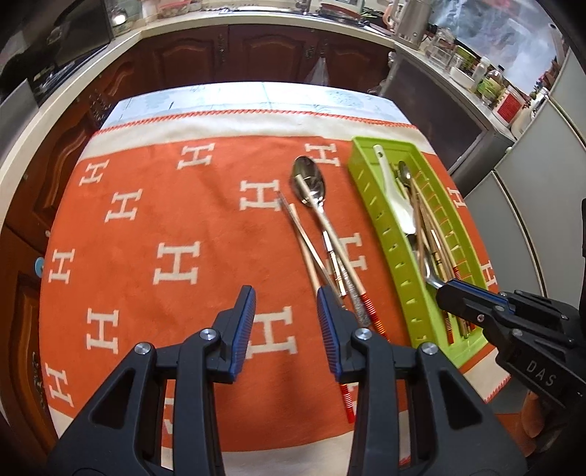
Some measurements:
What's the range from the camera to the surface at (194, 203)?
9.3 in
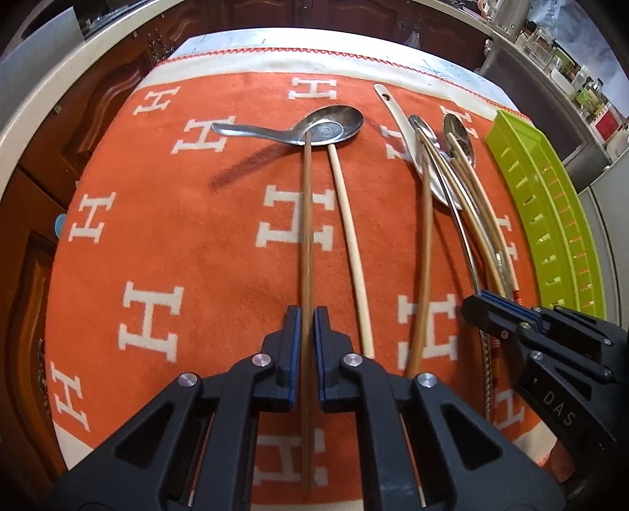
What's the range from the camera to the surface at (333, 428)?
4.2 in
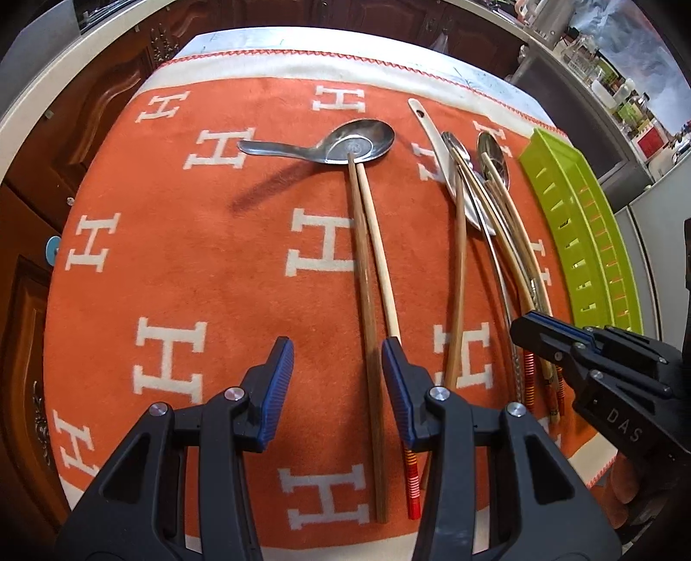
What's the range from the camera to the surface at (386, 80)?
9.2 in
